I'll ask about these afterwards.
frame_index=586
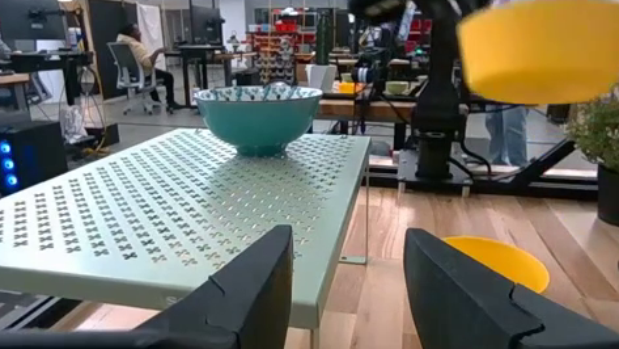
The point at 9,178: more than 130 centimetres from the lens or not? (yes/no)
yes
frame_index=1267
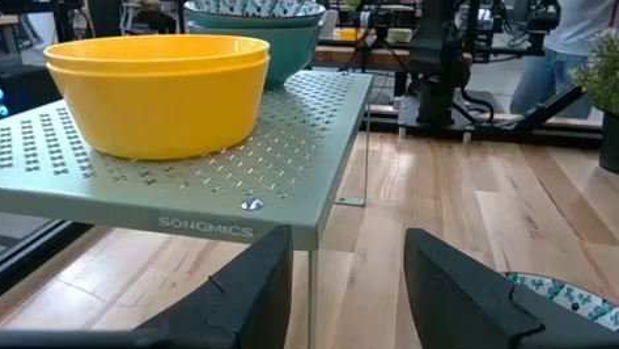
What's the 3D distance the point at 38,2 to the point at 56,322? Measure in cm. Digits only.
358.3
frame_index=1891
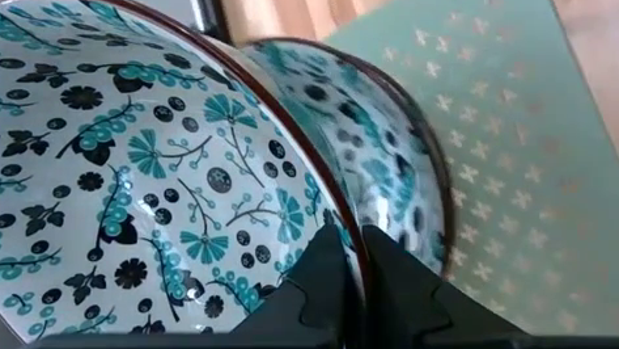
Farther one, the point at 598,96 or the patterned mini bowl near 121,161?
point at 598,96
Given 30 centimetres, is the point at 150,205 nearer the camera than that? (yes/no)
yes
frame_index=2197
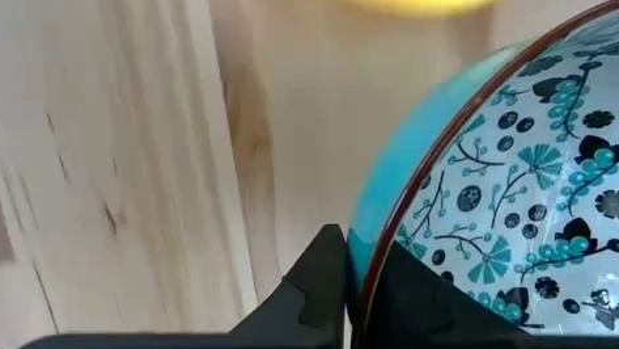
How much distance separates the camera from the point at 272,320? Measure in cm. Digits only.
6.1
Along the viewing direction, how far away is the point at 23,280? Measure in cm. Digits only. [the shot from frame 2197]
16.9
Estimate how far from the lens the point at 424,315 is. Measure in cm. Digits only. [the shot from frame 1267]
9.2
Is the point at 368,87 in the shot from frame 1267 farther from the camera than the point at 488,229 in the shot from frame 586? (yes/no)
no
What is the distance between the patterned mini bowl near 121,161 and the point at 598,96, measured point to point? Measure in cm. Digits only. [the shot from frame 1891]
28.9
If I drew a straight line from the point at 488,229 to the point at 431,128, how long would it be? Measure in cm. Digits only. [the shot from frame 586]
19.8
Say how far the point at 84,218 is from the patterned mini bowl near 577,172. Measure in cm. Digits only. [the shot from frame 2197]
18.0
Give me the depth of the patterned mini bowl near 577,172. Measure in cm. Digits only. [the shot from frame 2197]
13.3
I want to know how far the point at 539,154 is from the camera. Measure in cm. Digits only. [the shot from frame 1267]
69.2
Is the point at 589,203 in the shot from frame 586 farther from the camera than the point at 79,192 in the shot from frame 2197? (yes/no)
yes
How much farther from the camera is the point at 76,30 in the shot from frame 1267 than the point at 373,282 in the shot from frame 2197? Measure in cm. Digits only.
337.3
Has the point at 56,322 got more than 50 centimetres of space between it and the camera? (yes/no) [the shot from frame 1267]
no
